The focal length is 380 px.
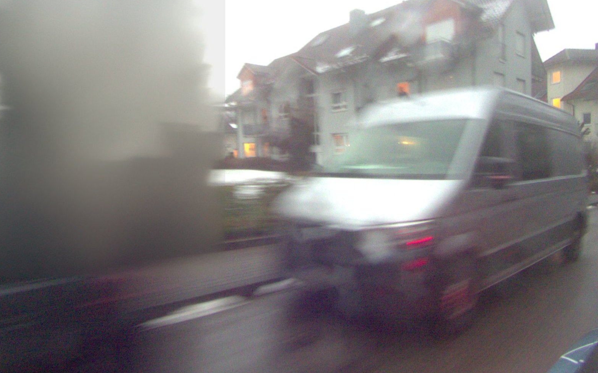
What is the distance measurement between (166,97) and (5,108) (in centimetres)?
378

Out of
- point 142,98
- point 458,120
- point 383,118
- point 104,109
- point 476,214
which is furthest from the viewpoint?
point 142,98

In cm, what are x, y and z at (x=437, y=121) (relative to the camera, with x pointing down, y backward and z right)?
(-73, -449, 159)

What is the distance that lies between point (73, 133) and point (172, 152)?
8.40 ft

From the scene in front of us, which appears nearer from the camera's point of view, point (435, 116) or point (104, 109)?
point (435, 116)

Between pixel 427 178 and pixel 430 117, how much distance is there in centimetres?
109

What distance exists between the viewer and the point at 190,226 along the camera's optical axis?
5.81 meters

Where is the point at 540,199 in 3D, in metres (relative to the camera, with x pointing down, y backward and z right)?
(0.16, -5.34, 3.22)

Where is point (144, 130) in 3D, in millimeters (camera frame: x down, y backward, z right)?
(-1472, -9943, -4209)

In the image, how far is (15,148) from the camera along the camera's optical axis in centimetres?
801

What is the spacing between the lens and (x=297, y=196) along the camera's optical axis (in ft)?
13.9

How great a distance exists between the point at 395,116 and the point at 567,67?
47.4m

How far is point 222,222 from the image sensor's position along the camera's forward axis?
6284 millimetres

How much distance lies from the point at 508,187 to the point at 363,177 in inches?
66.5

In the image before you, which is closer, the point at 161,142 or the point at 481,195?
the point at 481,195

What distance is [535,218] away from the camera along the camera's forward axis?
4948 mm

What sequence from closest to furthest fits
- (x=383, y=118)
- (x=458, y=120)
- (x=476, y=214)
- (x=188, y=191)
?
(x=476, y=214) < (x=458, y=120) < (x=383, y=118) < (x=188, y=191)

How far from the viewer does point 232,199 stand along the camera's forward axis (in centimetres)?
691

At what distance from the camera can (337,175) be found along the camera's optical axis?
14.4 ft

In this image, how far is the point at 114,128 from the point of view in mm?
9438

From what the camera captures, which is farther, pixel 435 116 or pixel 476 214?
pixel 435 116

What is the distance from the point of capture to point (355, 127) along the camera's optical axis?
5.36 meters

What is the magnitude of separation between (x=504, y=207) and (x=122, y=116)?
8.94m
